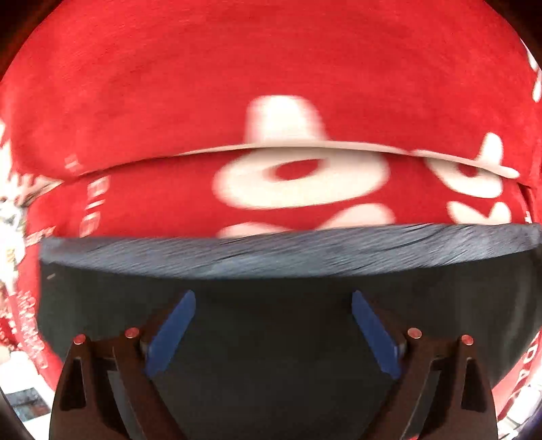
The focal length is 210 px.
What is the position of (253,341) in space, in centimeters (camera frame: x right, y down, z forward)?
(-1.2, 7.1, 12.1)

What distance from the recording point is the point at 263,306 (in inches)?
4.92

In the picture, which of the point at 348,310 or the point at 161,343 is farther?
the point at 348,310

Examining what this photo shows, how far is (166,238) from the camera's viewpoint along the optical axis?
0.14 meters

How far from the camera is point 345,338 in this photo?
116 mm

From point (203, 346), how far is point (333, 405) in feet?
0.34

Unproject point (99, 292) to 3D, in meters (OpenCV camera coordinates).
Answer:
(-0.159, 0.057, 0.137)

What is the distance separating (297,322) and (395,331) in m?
0.07

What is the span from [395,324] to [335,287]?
0.169 feet

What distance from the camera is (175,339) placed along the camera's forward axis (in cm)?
8.5

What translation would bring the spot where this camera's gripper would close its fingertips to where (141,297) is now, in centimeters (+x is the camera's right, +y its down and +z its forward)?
(-10.0, 1.6, 0.2)

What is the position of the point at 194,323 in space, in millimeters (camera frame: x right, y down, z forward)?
(-53, 63, 126)

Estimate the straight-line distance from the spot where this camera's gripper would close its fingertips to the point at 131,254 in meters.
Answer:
0.11

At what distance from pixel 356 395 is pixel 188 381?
0.402 feet

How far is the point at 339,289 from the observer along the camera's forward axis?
0.12 m

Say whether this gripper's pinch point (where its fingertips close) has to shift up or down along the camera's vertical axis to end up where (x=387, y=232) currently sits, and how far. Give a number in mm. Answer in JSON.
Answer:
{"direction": "up", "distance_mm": 33}

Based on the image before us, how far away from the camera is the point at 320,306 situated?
122 millimetres

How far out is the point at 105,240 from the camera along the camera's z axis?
5.58 inches

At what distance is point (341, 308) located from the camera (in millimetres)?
120

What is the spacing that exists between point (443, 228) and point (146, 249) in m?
0.23

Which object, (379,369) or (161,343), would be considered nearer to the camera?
(161,343)

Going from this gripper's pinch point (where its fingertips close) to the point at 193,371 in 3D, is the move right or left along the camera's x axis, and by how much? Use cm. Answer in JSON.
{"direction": "left", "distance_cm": 5.7}

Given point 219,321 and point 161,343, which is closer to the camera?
point 161,343

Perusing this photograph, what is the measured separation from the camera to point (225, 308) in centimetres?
12.7

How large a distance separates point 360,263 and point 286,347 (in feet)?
0.23
